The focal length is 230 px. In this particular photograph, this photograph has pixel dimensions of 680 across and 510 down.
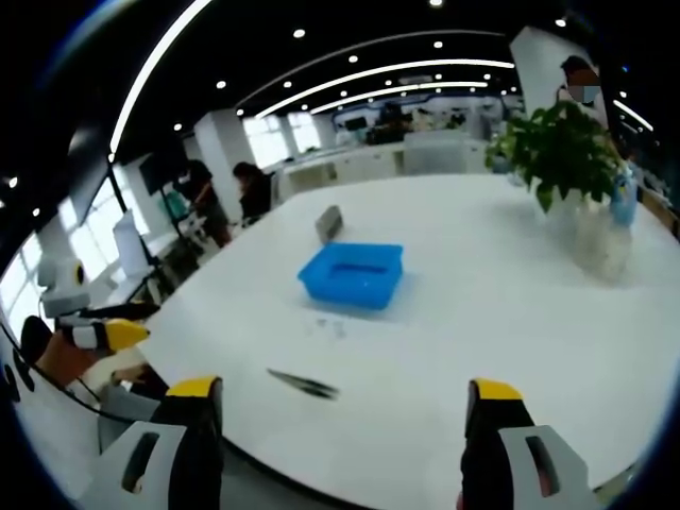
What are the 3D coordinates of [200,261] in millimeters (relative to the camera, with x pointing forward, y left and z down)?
(1994, 1466, -80)

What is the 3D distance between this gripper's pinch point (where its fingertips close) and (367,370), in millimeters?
170

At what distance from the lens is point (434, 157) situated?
1.33 meters

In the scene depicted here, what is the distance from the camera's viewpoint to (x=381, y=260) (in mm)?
439

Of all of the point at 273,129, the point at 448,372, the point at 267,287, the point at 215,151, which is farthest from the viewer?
the point at 273,129

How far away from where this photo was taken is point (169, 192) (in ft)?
4.32

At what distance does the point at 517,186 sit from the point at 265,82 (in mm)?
3936

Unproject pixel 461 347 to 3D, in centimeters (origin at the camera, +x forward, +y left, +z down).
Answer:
(26.1, -16.0, 10.6)

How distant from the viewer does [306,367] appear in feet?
1.00

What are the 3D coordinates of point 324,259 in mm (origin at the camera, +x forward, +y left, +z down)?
(471, 38, -21)

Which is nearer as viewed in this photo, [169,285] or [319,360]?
[319,360]

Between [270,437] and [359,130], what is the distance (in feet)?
17.90

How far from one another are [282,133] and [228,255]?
549.0 cm

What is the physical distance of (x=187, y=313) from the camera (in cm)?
50.9

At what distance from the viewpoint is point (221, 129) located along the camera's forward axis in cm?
278.3

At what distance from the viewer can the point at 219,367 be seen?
33.5cm

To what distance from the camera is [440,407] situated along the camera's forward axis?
0.21 meters

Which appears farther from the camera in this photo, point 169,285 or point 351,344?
point 169,285

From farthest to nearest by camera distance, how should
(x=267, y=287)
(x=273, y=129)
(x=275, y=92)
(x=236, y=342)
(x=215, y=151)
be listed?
(x=273, y=129) > (x=275, y=92) > (x=215, y=151) > (x=267, y=287) > (x=236, y=342)

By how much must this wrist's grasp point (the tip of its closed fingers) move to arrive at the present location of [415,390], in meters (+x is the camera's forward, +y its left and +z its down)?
(0.108, -0.084, 0.084)

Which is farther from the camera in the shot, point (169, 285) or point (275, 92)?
point (275, 92)

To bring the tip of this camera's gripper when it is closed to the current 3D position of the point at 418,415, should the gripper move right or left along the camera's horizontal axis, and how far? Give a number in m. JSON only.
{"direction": "right", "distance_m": 0.081}

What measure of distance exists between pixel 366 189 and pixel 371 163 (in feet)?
5.67

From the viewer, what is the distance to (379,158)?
2370 millimetres

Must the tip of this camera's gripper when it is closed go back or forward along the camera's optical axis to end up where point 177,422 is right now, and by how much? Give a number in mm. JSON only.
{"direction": "back", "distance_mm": 68}

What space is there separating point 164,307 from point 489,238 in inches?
38.69

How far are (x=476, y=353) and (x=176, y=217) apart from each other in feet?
6.47
